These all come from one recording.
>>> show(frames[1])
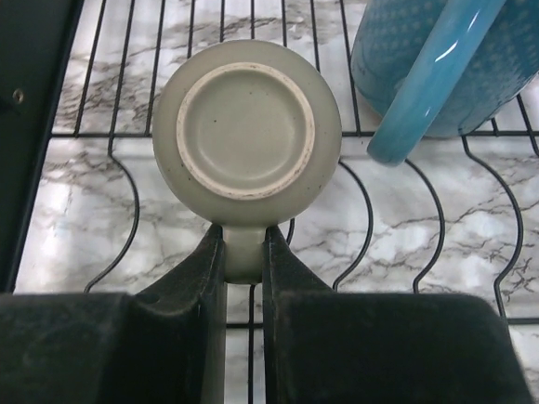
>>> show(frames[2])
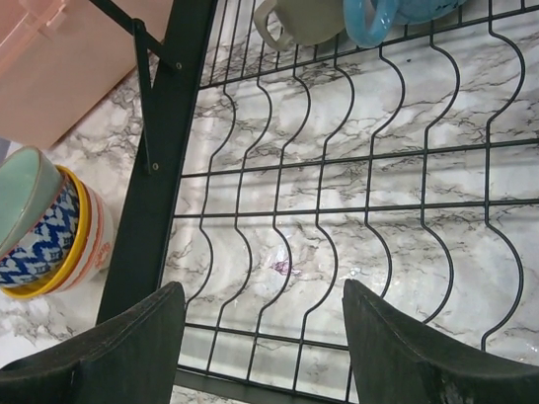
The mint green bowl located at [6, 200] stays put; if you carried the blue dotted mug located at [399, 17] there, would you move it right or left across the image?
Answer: Left.
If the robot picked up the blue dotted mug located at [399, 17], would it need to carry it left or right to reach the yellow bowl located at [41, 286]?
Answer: Left.
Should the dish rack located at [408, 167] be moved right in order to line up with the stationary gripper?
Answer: No.
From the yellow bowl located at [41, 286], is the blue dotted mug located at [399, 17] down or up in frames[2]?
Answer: Up.
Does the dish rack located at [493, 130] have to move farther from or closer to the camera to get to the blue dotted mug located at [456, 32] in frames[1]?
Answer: Closer.
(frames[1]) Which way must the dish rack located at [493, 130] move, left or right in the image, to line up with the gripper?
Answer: Left.
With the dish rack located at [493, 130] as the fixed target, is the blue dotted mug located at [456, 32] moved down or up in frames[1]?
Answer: Down.
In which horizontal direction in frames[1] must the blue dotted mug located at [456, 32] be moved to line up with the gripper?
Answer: Left.
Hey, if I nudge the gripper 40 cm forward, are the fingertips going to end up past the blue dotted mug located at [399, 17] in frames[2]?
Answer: Yes.
